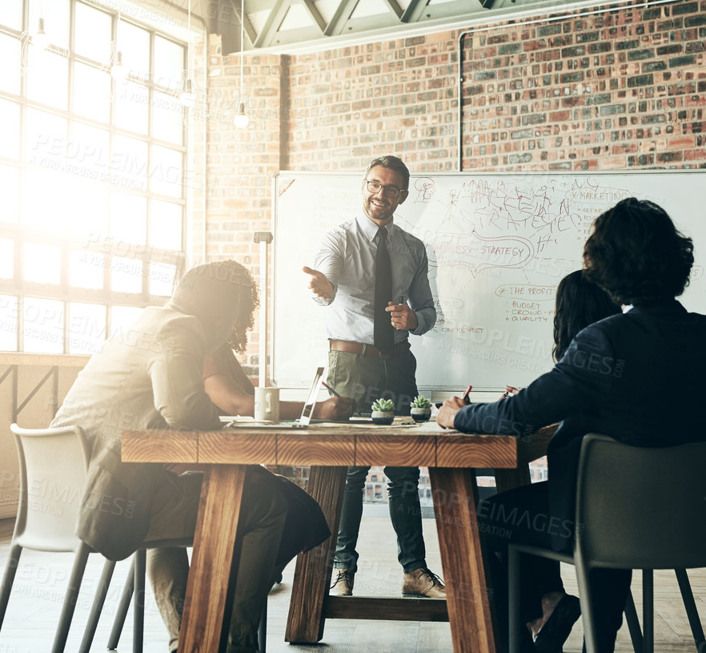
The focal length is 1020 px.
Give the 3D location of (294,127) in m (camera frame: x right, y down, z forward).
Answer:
(-0.44, -1.48, 7.67)

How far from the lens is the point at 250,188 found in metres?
7.69

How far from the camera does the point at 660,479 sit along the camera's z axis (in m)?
2.43

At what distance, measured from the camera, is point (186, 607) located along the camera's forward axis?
2618 mm

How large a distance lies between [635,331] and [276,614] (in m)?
2.05

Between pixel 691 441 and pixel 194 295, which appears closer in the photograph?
pixel 691 441

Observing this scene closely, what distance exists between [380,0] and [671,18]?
6.73ft

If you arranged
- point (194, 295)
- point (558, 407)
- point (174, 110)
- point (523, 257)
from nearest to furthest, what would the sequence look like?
1. point (558, 407)
2. point (194, 295)
3. point (523, 257)
4. point (174, 110)

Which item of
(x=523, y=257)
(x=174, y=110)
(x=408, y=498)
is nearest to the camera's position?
(x=408, y=498)

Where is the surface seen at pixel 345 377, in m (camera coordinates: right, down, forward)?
(-0.03, 0.21, 4.15)

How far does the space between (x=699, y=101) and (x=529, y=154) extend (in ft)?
3.68

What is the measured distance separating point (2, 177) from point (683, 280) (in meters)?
5.05

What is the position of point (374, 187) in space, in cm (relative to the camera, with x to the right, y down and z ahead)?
(9, -56, 411)

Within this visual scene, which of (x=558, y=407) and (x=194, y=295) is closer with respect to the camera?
(x=558, y=407)

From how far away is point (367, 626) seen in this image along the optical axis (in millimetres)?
3723

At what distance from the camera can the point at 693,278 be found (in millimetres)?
5387

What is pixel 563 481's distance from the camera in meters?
2.56

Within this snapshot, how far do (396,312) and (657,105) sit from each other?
10.7 ft

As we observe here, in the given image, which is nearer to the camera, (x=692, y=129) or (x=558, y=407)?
(x=558, y=407)

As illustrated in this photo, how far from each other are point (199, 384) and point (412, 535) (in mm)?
1589

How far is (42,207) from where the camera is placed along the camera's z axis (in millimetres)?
6772

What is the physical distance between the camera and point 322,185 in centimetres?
614

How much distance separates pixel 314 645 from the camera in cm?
341
